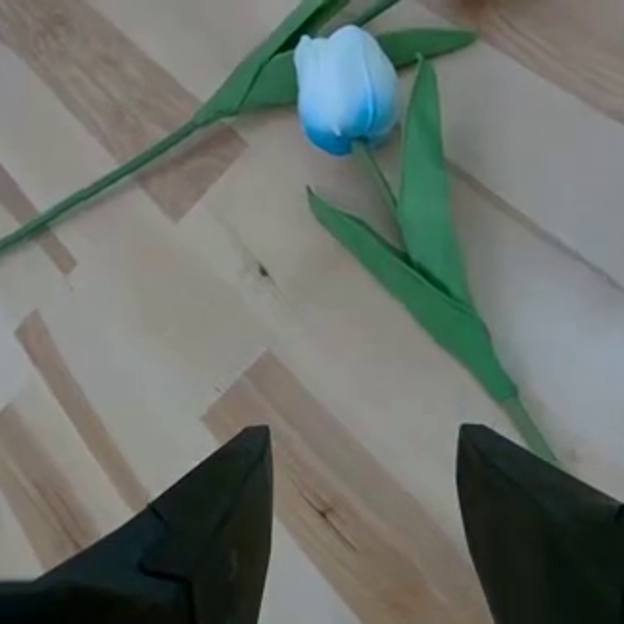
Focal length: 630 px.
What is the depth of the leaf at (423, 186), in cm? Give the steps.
Physical span ≈ 1.6 cm
Edge pixels: (399, 190), (447, 183)
Apparent span = √((447 − 399)² + (190 − 183)²) = 49 px
Distance from the camera = focal length × physical span / apparent span = 630 × 1.6 / 49 = 20.6 cm
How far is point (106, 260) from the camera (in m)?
0.276
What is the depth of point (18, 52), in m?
0.338
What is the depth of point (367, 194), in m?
0.236
